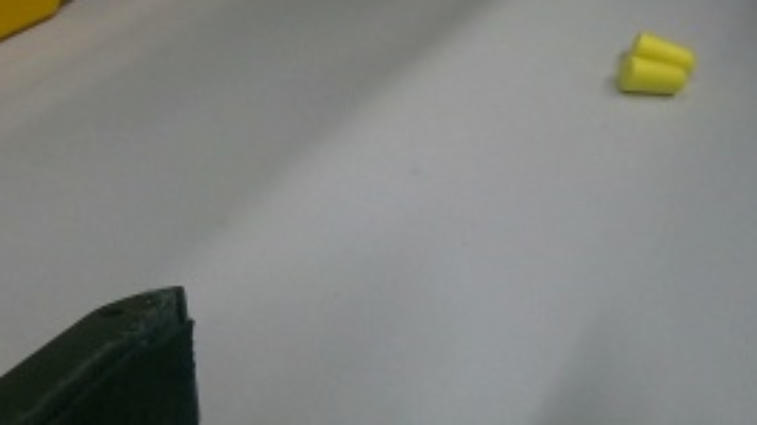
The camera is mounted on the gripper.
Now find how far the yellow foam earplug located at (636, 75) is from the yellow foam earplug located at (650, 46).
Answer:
16mm.
